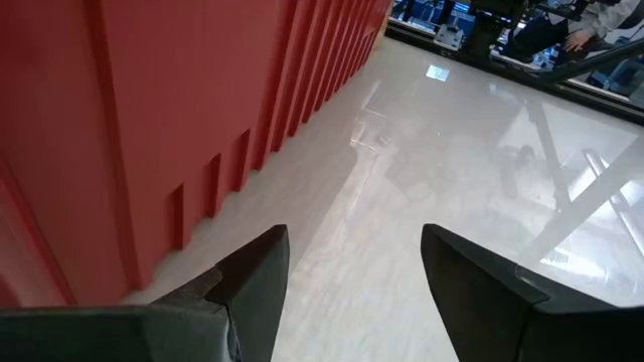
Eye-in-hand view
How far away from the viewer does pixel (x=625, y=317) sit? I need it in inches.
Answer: Along the camera's viewing axis, pixel (x=625, y=317) is 1.6 inches out.
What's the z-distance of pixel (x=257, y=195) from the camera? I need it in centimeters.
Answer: Looking through the camera, pixel (x=257, y=195) is about 25.3 centimeters away.
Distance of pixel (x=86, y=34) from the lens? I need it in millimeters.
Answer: Relative to the camera, pixel (x=86, y=34) sits at a depth of 81 millimeters.
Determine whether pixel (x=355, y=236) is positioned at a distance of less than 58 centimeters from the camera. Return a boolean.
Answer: true
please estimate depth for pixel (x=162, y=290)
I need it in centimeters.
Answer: The depth of pixel (x=162, y=290) is 18.3 centimeters.
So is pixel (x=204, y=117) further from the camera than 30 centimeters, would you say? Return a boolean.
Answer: false
